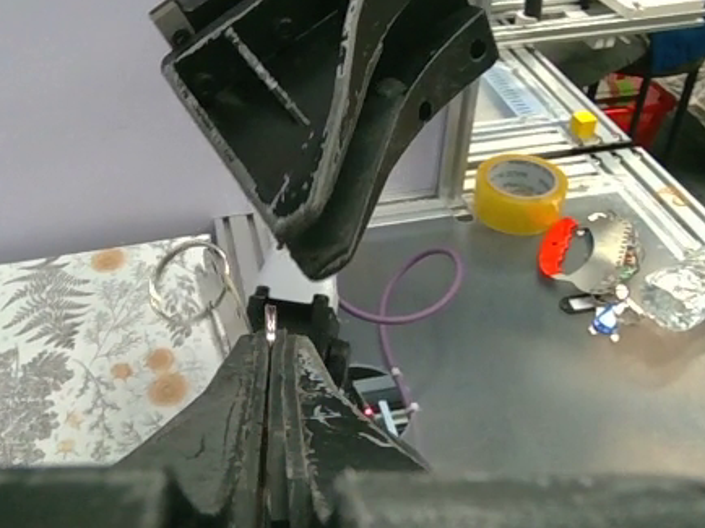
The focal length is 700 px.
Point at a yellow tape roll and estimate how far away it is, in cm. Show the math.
Location: (522, 182)
Edge pixels: (476, 187), (563, 202)
Size in pixels = √((563 - 476)² + (202 - 187)²) = 88 px
Physical size ≈ 9.9 cm
Depth = focal length × physical size / size in pixels = 700 × 9.9 / 88 = 78.8 cm
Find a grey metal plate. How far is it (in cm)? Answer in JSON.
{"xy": [546, 400], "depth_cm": 64.4}
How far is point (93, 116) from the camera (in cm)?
74.8
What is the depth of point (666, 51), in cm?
148.7
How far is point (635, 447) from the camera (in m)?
0.603
